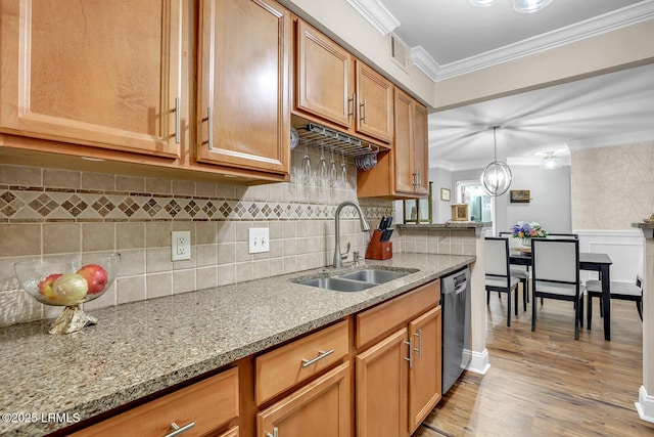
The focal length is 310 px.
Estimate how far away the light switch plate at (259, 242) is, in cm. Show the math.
Opposite edges: (259, 227), (259, 253)
True size ≈ 13.0 cm
Size in pixels = 253 - 227 = 26 px
Depth = focal length · true size / size in pixels = 310 · 13.0 / 26 = 155.0 cm
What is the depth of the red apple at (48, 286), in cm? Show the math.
Opposite edges: (59, 273), (47, 297)
True size ≈ 6.9 cm
Size in pixels = √((59 - 47)² + (297 - 273)²) = 27 px
Depth = focal length · true size / size in pixels = 310 · 6.9 / 27 = 79.2 cm
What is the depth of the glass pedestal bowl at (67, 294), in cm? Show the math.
Opposite edges: (14, 267), (119, 267)
True size ≈ 27.5 cm
Size in pixels = 119 - 14 = 105 px
Depth = focal length · true size / size in pixels = 310 · 27.5 / 105 = 81.2 cm
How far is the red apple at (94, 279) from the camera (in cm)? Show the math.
Opposite edges: (87, 264), (101, 291)
True size ≈ 8.4 cm
Size in pixels = √((101 - 87)² + (291 - 264)²) = 30 px
Depth = focal length · true size / size in pixels = 310 · 8.4 / 30 = 86.8 cm
